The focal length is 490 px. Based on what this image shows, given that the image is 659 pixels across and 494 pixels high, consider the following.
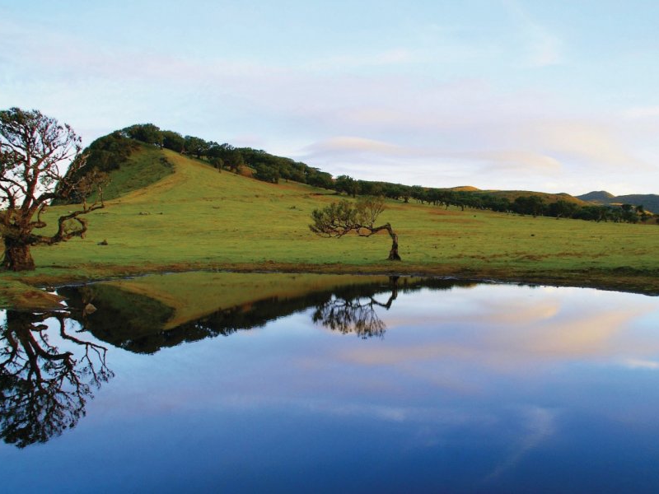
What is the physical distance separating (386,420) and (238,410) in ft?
11.1

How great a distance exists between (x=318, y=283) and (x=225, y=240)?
30.0 m

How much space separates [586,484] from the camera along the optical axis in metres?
8.18

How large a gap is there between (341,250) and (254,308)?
2815 centimetres

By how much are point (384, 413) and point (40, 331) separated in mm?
13752

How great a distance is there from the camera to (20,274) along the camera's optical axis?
30789 mm

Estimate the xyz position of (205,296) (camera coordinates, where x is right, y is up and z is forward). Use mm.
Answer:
(-6662, -2681, 26510)

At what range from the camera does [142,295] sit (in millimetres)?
26445

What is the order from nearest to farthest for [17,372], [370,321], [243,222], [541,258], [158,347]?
[17,372] < [158,347] < [370,321] < [541,258] < [243,222]

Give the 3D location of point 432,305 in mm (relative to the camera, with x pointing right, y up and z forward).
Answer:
(5197, -2984, 24879)

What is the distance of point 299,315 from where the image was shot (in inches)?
878

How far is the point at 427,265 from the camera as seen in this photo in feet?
133

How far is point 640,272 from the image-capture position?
34.2 meters

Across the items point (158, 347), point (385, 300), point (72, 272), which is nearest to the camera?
point (158, 347)

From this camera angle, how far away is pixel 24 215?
3121 cm

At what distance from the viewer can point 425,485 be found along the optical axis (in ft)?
26.9

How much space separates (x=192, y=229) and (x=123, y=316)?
48.7m

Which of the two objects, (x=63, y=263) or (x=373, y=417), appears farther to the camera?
(x=63, y=263)

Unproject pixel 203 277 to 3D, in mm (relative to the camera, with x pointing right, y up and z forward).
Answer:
(-8652, -2130, 33981)

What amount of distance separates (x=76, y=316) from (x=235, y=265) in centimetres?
1940

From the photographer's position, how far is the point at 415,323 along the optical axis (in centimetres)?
2077

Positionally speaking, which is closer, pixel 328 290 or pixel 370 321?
pixel 370 321

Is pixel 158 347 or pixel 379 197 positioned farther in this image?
pixel 379 197
